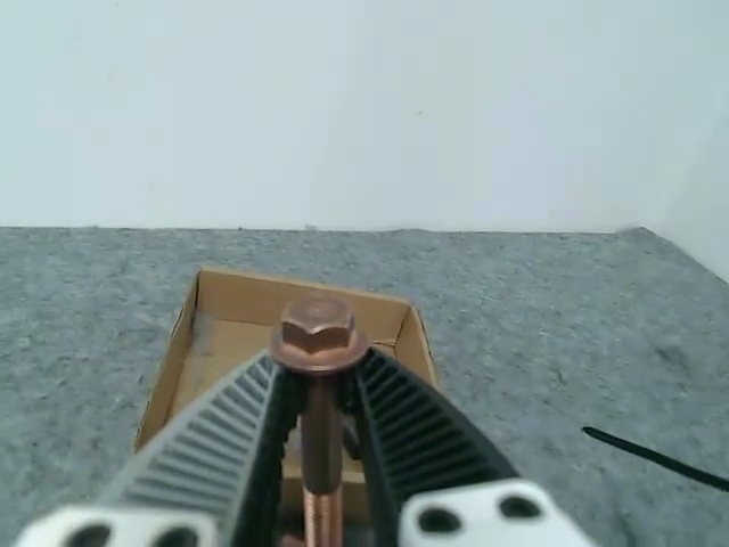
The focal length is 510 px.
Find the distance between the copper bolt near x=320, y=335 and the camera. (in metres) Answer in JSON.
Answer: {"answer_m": 0.109}
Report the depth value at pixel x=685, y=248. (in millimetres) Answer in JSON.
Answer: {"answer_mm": 759}
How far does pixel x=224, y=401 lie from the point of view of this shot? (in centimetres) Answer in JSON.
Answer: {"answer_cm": 10.1}
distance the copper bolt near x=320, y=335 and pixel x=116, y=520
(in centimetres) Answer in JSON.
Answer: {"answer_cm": 5.1}
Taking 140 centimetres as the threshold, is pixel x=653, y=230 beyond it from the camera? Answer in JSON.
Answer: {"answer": false}
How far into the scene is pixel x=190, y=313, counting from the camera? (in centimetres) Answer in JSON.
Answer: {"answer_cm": 37.2}
